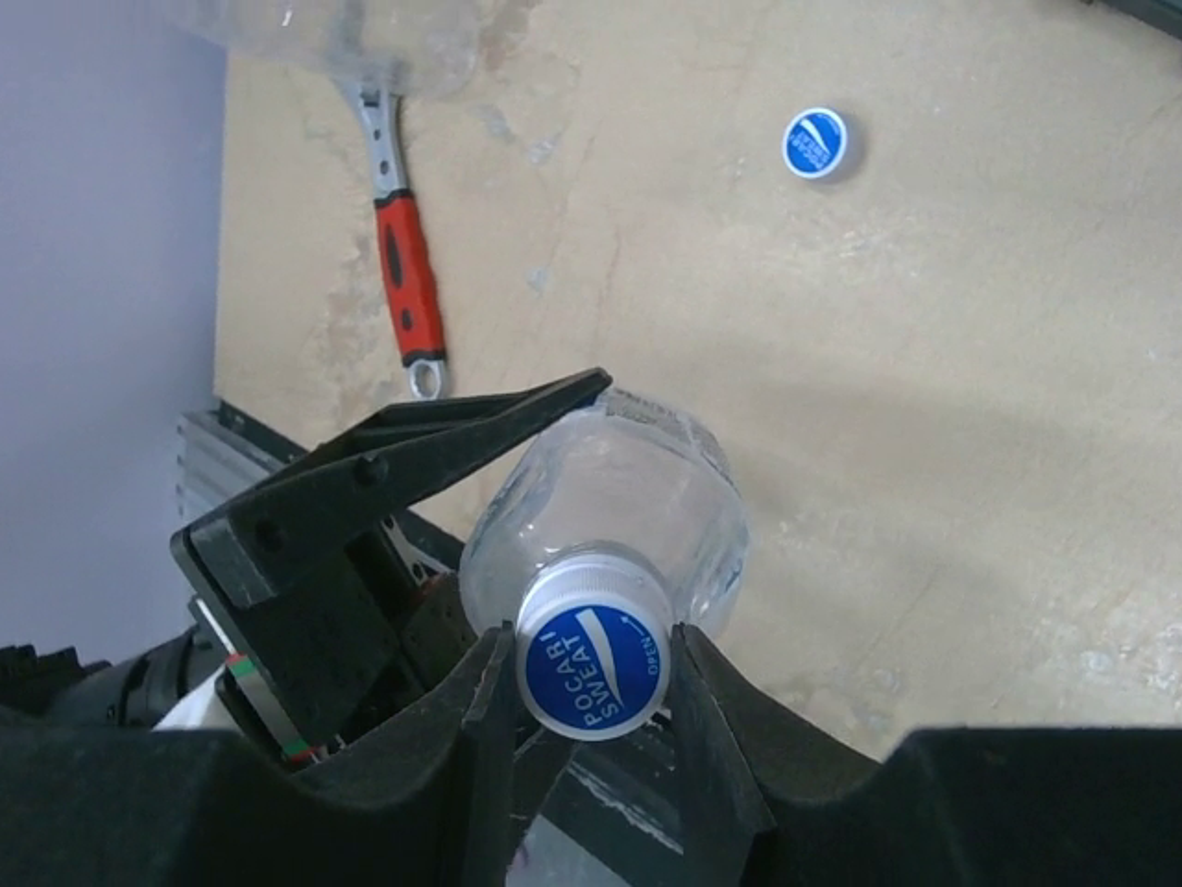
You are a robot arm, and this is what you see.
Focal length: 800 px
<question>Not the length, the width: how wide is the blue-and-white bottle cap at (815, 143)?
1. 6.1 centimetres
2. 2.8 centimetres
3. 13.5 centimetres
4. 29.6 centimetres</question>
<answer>2</answer>
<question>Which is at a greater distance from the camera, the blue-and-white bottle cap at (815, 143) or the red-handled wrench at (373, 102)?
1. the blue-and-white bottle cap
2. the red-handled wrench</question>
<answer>2</answer>
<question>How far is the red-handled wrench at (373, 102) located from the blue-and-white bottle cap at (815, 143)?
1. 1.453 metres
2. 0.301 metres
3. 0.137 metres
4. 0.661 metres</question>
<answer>2</answer>
